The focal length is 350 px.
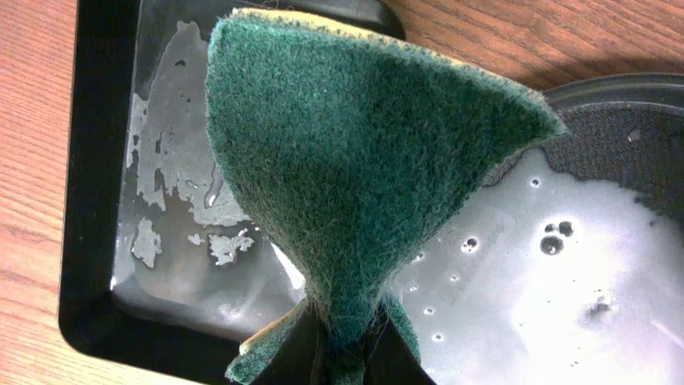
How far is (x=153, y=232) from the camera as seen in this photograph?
0.878ft

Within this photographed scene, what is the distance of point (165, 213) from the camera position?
0.867ft

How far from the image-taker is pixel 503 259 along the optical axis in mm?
256

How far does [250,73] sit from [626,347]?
13.47 inches

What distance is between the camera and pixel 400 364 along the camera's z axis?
6.0 centimetres

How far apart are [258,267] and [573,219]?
0.777 ft

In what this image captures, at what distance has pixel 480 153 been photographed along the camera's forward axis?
73mm

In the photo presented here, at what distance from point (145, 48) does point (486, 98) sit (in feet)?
0.82

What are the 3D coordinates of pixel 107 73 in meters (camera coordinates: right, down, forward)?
(-0.155, -0.078, 0.224)

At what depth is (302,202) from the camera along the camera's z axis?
7.6cm

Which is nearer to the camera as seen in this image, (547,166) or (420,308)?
(547,166)

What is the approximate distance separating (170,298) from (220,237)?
70mm

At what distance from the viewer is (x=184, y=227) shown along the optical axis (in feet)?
0.87

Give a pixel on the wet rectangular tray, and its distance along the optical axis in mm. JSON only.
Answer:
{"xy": [92, 214], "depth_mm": 241}

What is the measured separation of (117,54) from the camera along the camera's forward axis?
0.748 ft

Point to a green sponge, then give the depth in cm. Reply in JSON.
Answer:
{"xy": [353, 160], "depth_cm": 7.1}

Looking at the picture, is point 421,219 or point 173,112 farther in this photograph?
point 173,112

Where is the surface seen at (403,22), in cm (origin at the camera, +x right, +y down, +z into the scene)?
(4.0, -11.4, 23.2)

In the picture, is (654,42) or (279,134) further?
(654,42)
